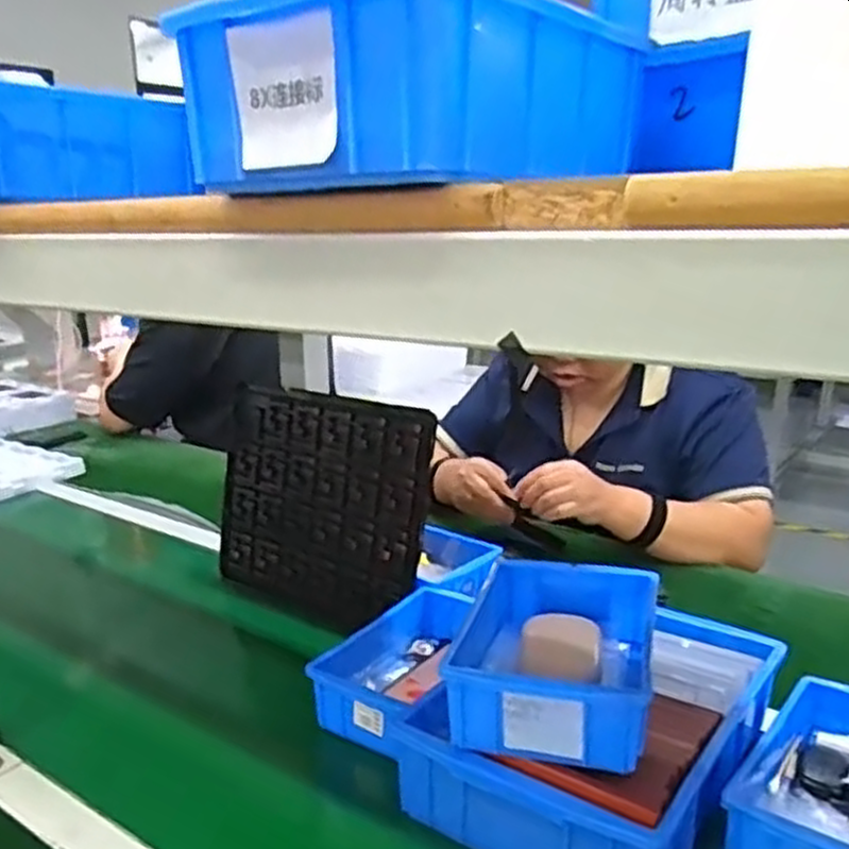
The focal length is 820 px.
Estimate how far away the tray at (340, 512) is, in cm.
93.3
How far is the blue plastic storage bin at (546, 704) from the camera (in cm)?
61.2
